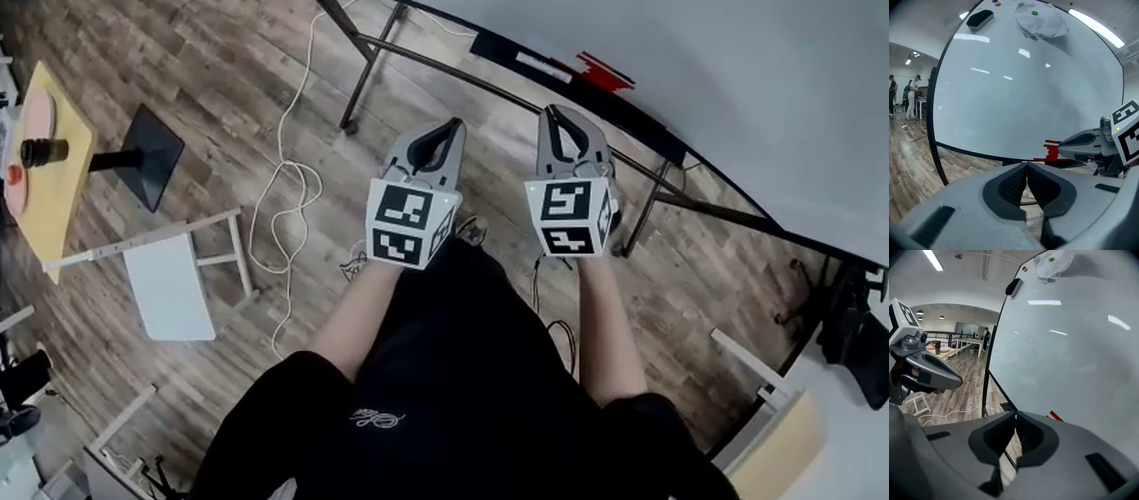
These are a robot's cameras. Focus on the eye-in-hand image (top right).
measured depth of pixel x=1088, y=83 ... 24 centimeters
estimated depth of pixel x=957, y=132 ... 28 centimeters
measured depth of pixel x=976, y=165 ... 112 centimeters
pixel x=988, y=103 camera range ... 26 centimeters
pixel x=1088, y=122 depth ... 28 centimeters
